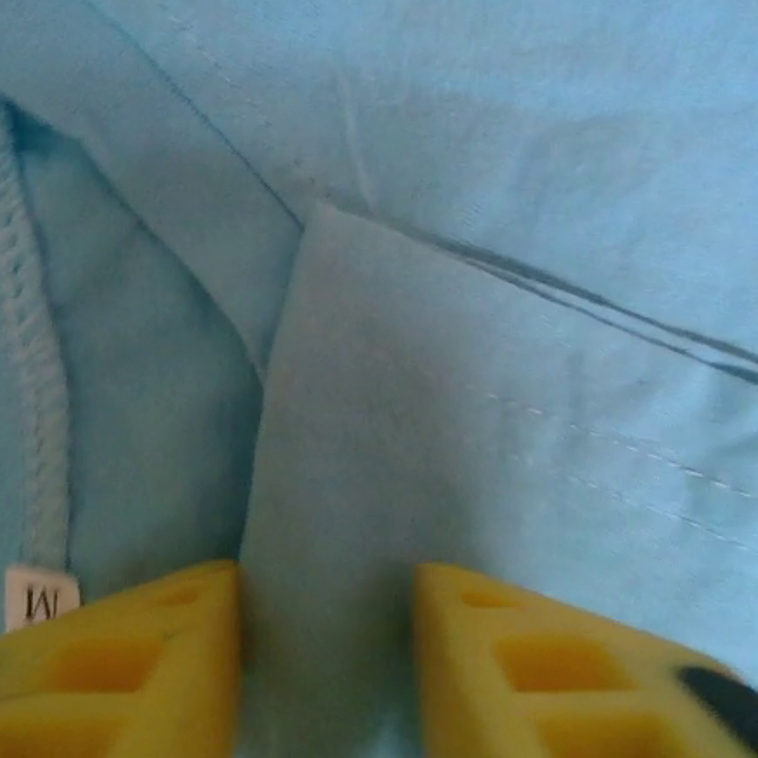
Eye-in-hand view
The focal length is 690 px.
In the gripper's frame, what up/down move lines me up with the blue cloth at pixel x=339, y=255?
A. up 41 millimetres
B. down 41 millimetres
A. up 41 millimetres
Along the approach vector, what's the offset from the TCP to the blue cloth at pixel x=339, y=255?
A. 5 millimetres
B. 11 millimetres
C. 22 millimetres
C. 22 millimetres
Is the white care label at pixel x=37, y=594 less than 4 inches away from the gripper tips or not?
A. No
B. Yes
B. Yes
